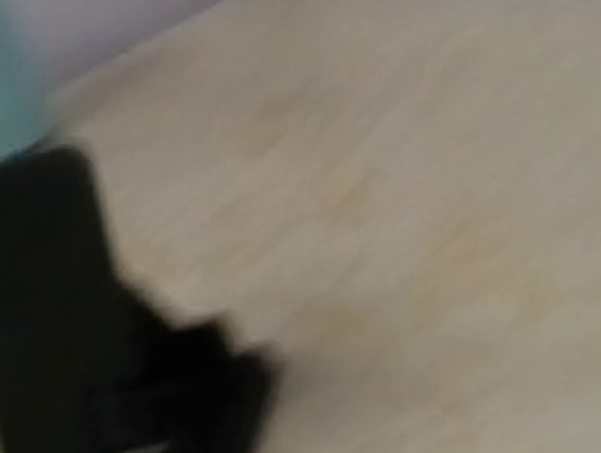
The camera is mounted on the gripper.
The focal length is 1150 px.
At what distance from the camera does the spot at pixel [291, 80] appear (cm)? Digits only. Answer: 67.9
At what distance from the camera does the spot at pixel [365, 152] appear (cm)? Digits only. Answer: 53.8
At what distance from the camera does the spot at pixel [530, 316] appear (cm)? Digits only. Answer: 36.6
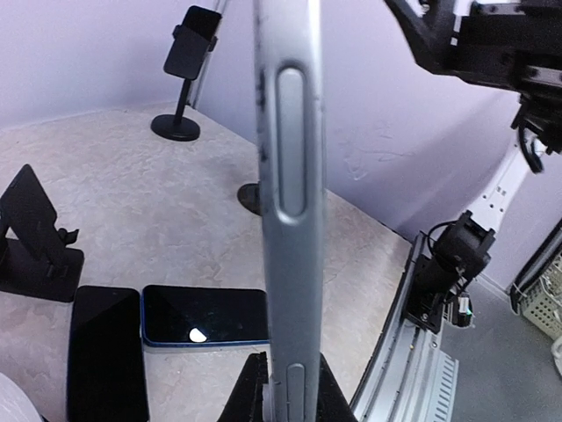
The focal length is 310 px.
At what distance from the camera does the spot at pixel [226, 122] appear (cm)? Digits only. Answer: 85.3
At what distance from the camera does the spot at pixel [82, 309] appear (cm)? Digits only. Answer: 24.7
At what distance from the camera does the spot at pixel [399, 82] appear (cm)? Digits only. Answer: 59.7
